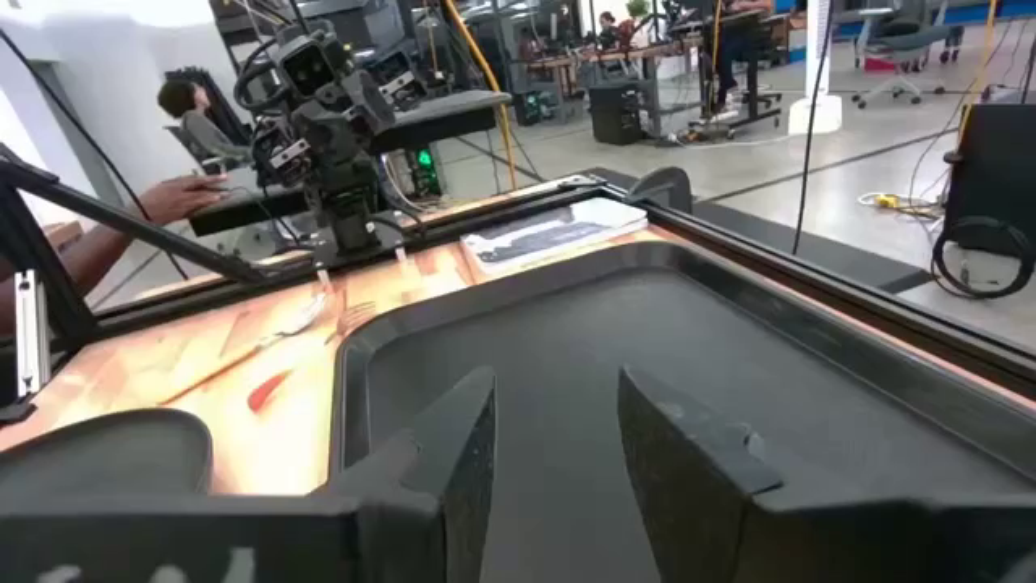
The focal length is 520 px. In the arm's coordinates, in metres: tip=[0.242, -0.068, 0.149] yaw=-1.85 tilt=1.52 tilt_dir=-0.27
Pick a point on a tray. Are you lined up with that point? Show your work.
Tray: at (842, 381)
Spot straight below the gripper: below the image
Gap right in the image ≈ 0.180 m
Gap up in the image ≈ 0.200 m
Image right, in the arm's axes = (cos(yaw), sin(yaw)) = (cos(-1.85), sin(-1.85)) = (-0.276, -0.961)
Image up, in the arm's axes = (-sin(yaw), cos(yaw)) = (0.961, -0.276)
Move = gap right * image right + gap up * image up = 0.180 * (-0.276, -0.961) + 0.200 * (0.961, -0.276) = (0.143, -0.228) m
Target = tip + move = (0.242, -0.068) + (0.143, -0.228) = (0.385, -0.296) m
Distance to move = sqrt(0.143^2 + (-0.228)^2) = 0.269 m
Lined up (within 0.02 m)? 0.269 >= 0.02, so no
